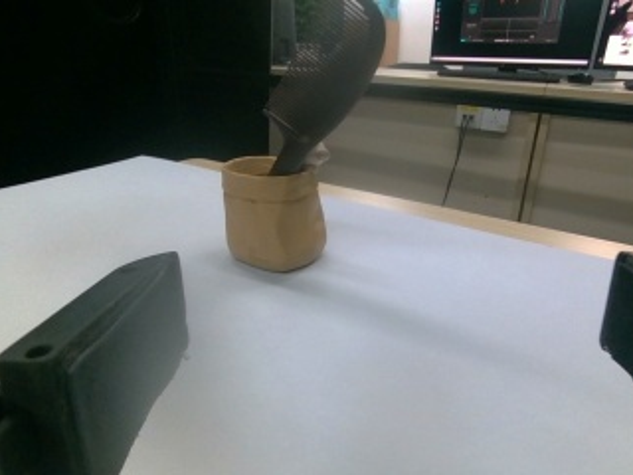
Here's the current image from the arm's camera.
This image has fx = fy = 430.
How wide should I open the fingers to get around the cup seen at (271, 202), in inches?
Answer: Just about 3.0 inches.
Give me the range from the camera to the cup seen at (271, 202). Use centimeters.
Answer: I'd estimate 31.9 centimeters.
